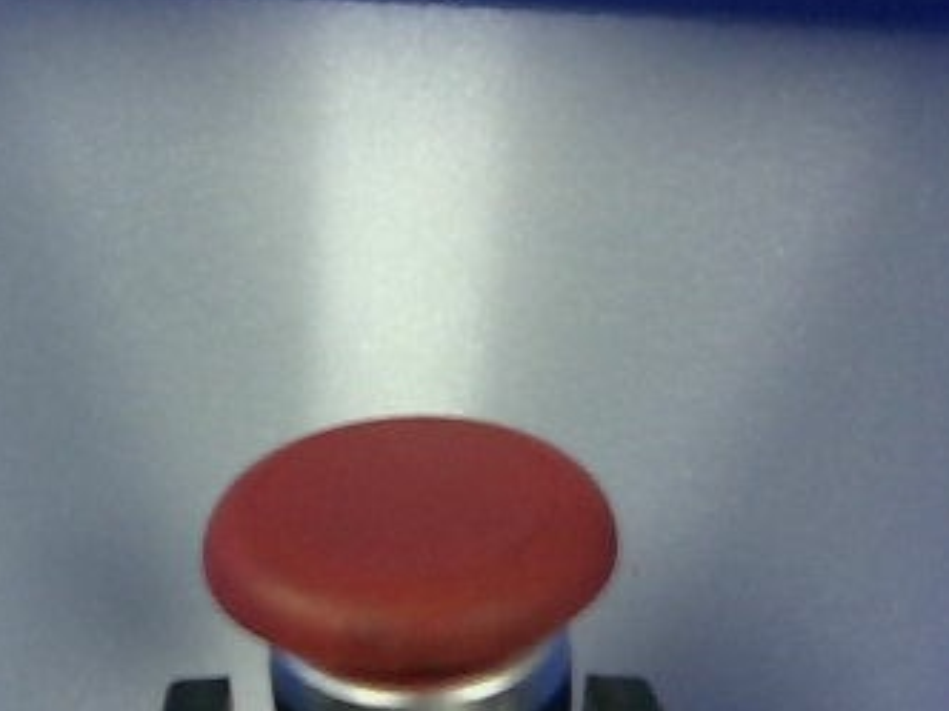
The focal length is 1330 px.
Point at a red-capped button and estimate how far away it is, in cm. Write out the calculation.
Pixel: (407, 552)
Edge pixels: (204, 552), (615, 552)
Size in the image = 615 - 204 = 411 px
Actual size ≈ 4.0 cm
Depth = focal length × actual size / size in the image = 1330 × 4.0 / 411 = 12.9 cm
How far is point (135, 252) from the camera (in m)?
0.188
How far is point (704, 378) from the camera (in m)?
0.187
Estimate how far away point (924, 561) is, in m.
0.191
